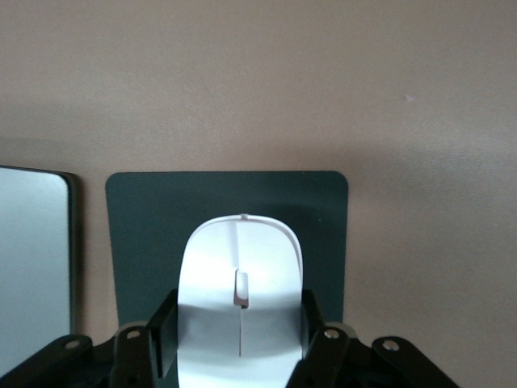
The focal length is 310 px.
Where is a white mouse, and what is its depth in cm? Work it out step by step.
Pixel: (239, 290)
Opposite edges: (177, 301), (300, 302)
Size in pixels = √((300 − 177)² + (302 − 301)²) = 123 px
Actual size ≈ 5.6 cm
Distance = focal length × actual size ÷ size in pixels = 310 × 5.6 ÷ 123 = 14.1 cm
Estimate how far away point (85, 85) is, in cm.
20.1
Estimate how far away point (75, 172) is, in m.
0.21
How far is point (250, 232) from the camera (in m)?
0.14
